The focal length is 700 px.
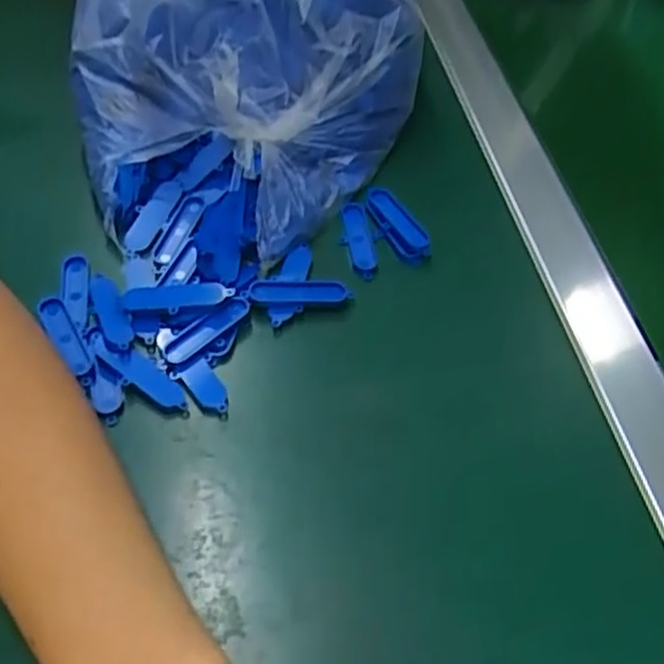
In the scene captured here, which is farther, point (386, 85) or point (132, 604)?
point (386, 85)

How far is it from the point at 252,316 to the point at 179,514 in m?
0.113

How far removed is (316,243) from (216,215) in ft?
0.196

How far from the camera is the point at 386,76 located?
421 mm

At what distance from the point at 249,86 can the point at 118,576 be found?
0.929 ft

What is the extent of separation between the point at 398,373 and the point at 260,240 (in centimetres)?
10.6

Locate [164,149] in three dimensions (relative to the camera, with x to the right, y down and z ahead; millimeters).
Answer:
(-98, -107, 406)

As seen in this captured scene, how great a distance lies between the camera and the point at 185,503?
0.310 metres

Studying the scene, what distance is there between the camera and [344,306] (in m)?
0.380

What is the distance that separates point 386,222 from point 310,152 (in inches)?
2.45

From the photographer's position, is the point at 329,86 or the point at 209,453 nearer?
the point at 209,453

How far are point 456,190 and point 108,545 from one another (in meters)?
0.278

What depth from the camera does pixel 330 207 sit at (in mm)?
414

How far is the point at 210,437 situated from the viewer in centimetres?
33.3

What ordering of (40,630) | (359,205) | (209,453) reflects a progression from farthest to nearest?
(359,205)
(209,453)
(40,630)

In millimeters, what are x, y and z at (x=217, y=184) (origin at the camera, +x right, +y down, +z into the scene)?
(-70, -90, 425)

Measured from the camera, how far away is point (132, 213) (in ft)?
1.307

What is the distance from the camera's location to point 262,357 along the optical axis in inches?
14.40

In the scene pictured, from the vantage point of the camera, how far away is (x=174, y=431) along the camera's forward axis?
0.335 metres

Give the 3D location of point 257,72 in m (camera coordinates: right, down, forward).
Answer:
(-0.043, -0.149, 0.400)

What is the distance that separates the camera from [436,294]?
391mm

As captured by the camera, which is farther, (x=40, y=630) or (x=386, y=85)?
(x=386, y=85)

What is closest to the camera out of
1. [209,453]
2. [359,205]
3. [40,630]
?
[40,630]
